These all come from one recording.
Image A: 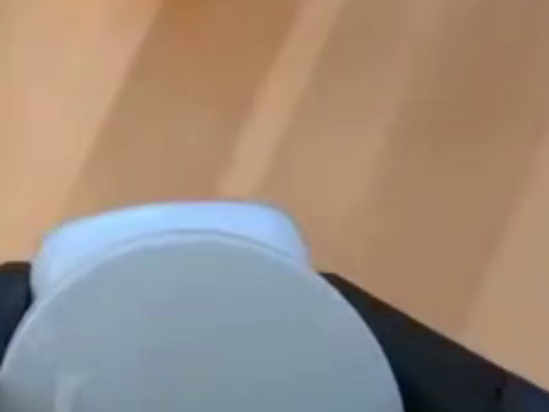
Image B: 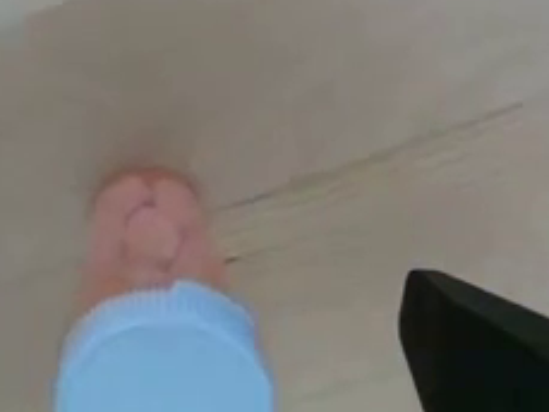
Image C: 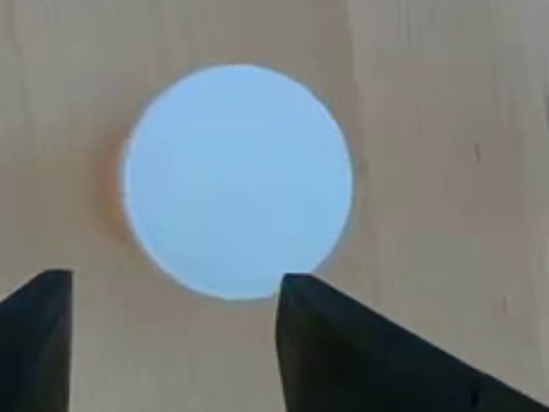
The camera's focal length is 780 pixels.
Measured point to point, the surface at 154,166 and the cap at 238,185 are 1.6 cm apart.
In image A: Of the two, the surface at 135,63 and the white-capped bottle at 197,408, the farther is the surface at 135,63.
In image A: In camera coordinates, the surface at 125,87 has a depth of 28.0 cm.
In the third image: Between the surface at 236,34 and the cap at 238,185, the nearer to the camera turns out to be the cap at 238,185.
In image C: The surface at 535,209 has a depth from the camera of 24.8 cm.
